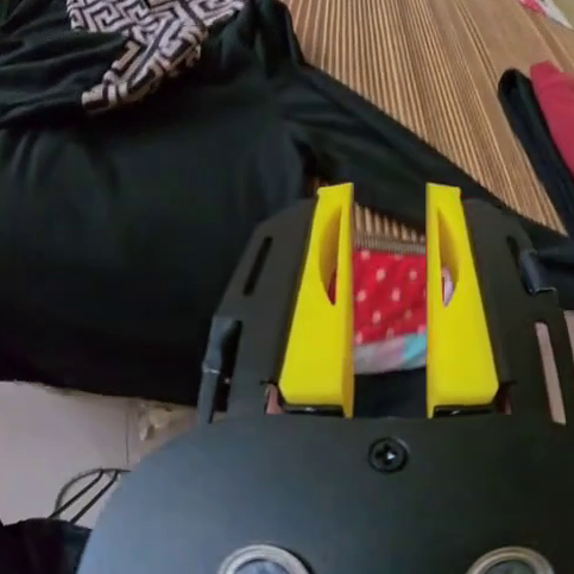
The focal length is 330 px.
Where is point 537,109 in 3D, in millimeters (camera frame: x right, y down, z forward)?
(355, -244, 335)

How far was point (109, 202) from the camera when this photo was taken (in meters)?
0.23

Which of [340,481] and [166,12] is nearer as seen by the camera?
[340,481]

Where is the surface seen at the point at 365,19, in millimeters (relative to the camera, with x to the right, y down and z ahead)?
(94, -385, 370)

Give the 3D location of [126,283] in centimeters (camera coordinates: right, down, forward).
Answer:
(-11.0, 0.2, 22.4)

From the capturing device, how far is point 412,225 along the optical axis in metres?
0.28

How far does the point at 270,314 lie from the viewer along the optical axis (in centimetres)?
8.2

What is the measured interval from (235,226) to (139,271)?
3.01 inches

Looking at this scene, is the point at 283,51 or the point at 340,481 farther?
the point at 283,51

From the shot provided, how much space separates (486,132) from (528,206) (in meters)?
0.12

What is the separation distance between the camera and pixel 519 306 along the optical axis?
67 mm

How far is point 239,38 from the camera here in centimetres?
29.2

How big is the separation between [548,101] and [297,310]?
0.51m

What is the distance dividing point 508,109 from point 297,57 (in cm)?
33.1

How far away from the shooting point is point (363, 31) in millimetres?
360

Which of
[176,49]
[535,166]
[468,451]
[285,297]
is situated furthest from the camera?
[535,166]

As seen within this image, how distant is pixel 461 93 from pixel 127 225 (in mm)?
439

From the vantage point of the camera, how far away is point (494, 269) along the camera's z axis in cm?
7.5

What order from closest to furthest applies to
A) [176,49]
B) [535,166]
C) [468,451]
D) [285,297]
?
[468,451]
[285,297]
[176,49]
[535,166]

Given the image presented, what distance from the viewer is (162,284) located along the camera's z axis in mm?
229

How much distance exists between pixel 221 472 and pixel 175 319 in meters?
0.18

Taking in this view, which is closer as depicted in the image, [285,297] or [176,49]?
[285,297]

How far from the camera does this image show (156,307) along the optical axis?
22.6 cm
